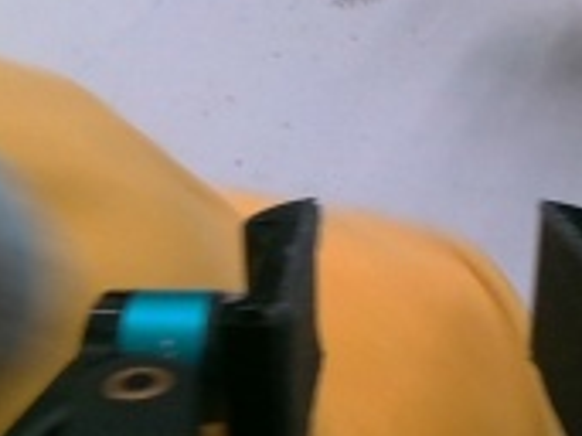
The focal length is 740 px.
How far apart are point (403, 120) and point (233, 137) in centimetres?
7.8

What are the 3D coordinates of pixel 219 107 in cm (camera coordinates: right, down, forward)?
(-3.2, -5.1, 34.5)

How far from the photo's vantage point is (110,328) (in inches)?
3.34

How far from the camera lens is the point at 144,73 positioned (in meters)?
0.364

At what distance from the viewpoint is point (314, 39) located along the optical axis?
15.09 inches

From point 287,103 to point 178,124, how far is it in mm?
50

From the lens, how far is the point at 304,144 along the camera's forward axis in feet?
1.072

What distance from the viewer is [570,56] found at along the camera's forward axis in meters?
0.372

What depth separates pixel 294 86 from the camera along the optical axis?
35.6cm

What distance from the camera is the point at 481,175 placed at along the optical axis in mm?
311

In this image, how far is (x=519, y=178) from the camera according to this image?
31.0cm

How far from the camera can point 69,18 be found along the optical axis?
0.399 meters

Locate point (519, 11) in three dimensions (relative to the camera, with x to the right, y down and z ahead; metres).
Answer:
(0.127, -0.114, 0.402)

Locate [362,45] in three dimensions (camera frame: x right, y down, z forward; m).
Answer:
(0.038, -0.088, 0.380)
